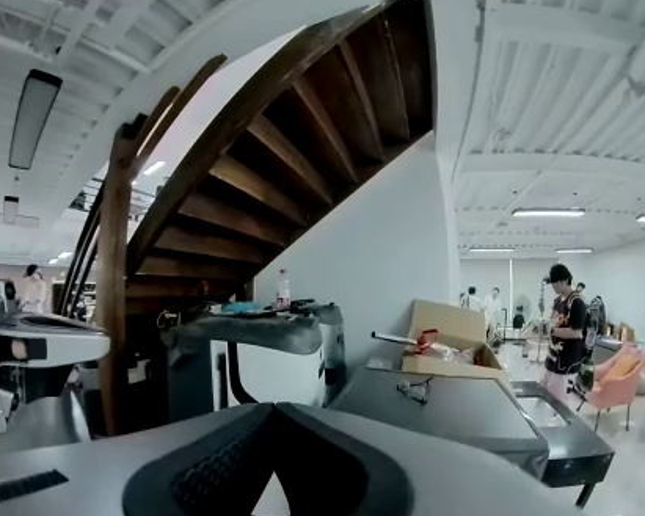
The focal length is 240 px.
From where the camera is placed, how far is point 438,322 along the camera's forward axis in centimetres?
169.1

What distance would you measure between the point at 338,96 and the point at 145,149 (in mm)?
1128

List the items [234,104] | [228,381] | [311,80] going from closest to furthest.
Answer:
[228,381] < [234,104] < [311,80]

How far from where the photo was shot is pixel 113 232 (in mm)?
1081

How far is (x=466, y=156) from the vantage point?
2389 millimetres

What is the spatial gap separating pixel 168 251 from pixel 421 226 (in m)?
1.907

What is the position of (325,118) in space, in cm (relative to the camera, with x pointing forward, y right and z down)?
(129.4, 3.8, -81.0)

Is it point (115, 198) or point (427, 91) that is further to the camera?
point (427, 91)

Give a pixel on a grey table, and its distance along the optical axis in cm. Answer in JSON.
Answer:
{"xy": [459, 405], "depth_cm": 63.0}

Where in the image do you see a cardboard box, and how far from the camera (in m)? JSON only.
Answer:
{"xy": [448, 327], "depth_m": 1.653}

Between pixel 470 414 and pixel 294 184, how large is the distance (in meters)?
1.564

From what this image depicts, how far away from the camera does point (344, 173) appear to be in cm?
180.9

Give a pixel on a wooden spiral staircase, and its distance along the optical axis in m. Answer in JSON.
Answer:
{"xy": [253, 129], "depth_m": 1.004}

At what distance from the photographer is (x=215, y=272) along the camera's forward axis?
1.824 m

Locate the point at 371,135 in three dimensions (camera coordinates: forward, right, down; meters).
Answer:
(1.580, 0.351, -0.846)

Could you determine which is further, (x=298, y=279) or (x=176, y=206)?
(x=298, y=279)

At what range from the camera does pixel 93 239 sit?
1299 millimetres

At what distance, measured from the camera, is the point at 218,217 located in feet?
4.466

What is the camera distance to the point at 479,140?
2.136 metres

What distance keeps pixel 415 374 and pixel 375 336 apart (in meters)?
0.329

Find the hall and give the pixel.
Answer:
[562,311]
